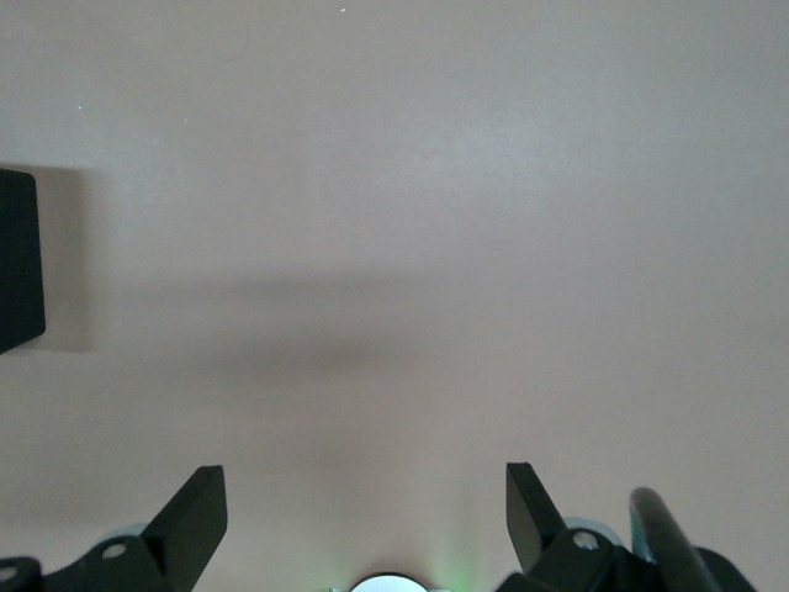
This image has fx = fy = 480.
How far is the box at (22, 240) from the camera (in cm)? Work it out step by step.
True span ≈ 22.0 cm
Endpoints: (22, 172), (22, 343)
Apparent span = 343 − 172 = 171 px
Distance from the camera = focal length × true span / apparent span = 480 × 22.0 / 171 = 61.8 cm
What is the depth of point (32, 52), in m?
0.60
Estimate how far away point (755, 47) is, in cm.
55.8
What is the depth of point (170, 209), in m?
0.63
